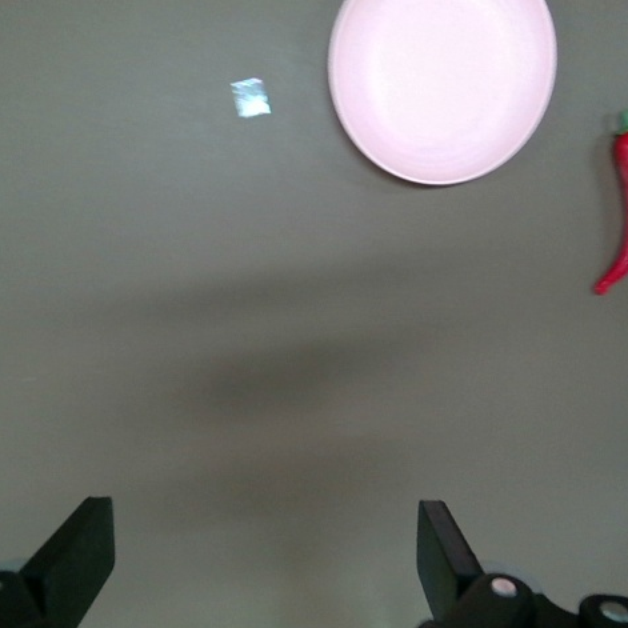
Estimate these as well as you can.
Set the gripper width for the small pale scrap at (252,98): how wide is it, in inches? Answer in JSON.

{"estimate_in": 1.1}

